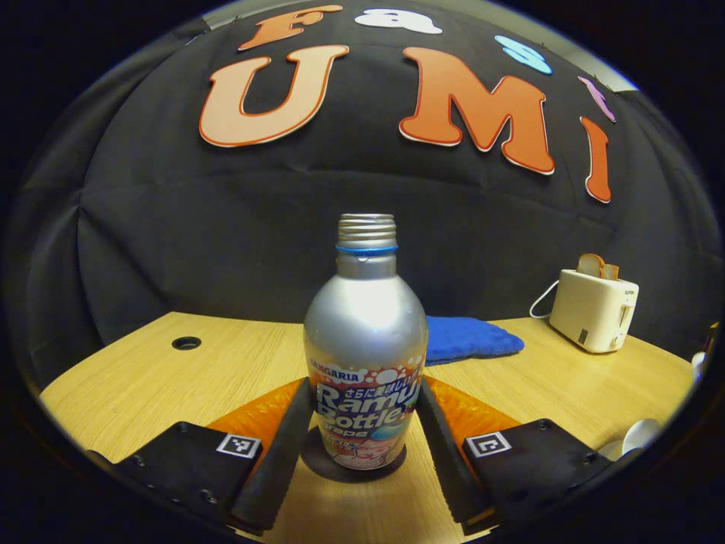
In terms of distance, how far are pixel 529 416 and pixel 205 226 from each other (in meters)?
0.559

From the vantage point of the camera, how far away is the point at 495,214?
1.292ft

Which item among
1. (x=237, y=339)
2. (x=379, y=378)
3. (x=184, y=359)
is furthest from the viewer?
(x=237, y=339)

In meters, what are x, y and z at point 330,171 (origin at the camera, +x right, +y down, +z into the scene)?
(-0.049, -0.176, 0.342)

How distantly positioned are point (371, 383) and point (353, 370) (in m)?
0.011

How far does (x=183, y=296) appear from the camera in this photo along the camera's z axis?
393mm

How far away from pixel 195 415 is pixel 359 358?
22.9 cm

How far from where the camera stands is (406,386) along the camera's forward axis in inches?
3.84

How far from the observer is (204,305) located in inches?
15.96

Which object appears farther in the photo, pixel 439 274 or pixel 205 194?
pixel 439 274

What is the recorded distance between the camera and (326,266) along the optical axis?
15.76 inches

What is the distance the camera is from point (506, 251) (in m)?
0.423

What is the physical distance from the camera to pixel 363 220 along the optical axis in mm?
96

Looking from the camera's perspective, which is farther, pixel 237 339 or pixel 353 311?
pixel 237 339

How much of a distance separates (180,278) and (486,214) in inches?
23.72

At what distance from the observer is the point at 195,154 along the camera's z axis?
291 millimetres

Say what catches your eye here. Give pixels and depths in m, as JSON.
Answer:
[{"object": "smooth metal bottle", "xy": [365, 354], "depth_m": 0.087}]

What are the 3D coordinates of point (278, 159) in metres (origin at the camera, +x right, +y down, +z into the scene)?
(-0.129, -0.197, 0.320)
